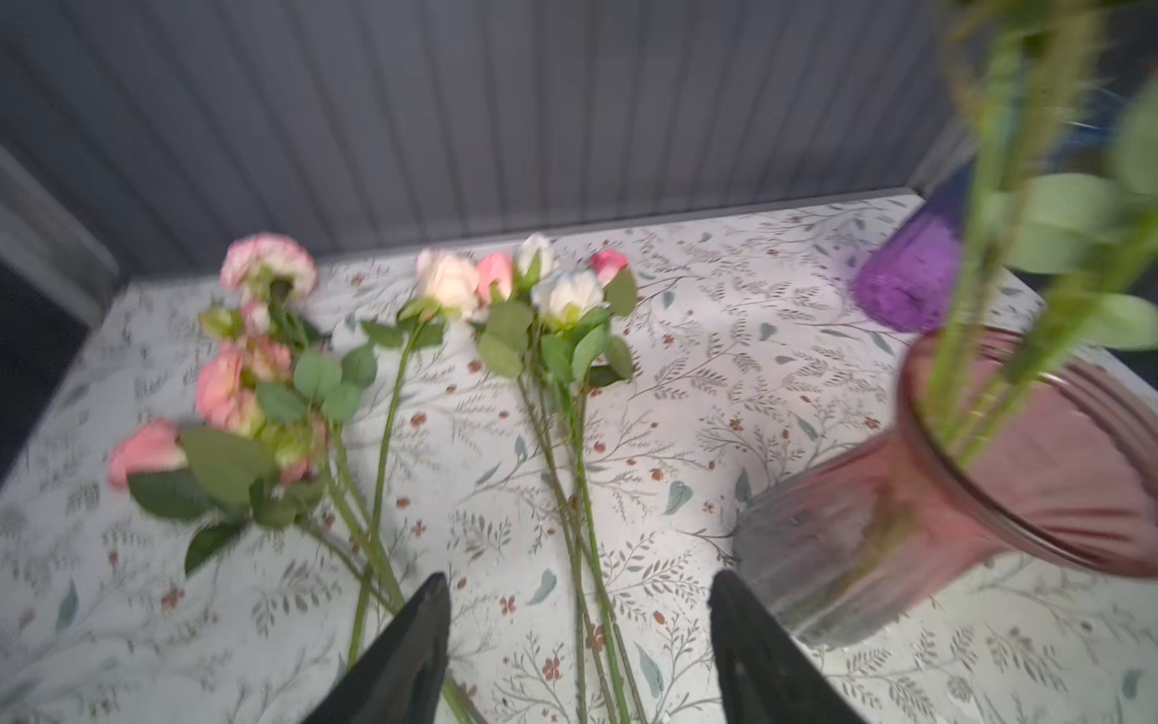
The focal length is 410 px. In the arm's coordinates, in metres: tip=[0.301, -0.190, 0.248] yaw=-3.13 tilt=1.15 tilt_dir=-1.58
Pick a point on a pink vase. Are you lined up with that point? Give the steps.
Pink vase: pixel (862, 534)
Going straight down, the gripper lands at: (560, 675)
Gap right in the image: about 0.150 m
Gap up in the image: about 0.044 m
Image right, in the arm's axes = (cos(yaw), sin(yaw)) = (cos(-3.13), sin(-3.13)) = (-1.000, -0.012)
Image up, in the arm's axes = (-sin(yaw), cos(yaw)) = (0.012, -1.000)
Move = gap right * image right + gap up * image up = 0.150 * (-1.000, -0.012) + 0.044 * (0.012, -1.000) = (-0.149, -0.046) m
Target = tip + move = (0.301, -0.190) + (-0.149, -0.046) = (0.152, -0.236) m
Distance to move = sqrt((-0.149)^2 + (-0.046)^2) = 0.156 m
Lined up (within 0.02 m)? 0.156 >= 0.02, so no
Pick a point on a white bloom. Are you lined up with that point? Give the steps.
White bloom: pixel (448, 275)
Going straight down, the gripper lands at: (560, 675)
Gap right in the image: about -0.125 m
Gap up in the image: about 0.323 m
Image right, in the arm's axes = (cos(yaw), sin(yaw)) = (cos(-3.13), sin(-3.13)) = (-1.000, -0.012)
Image up, in the arm's axes = (-sin(yaw), cos(yaw)) = (0.012, -1.000)
Move = gap right * image right + gap up * image up = -0.125 * (-1.000, -0.012) + 0.323 * (0.012, -1.000) = (0.129, -0.322) m
Target = tip + move = (0.301, -0.190) + (0.129, -0.322) = (0.430, -0.512) m
Distance to move = sqrt(0.129^2 + (-0.322)^2) = 0.347 m
Lined up (within 0.02 m)? 0.347 >= 0.02, so no
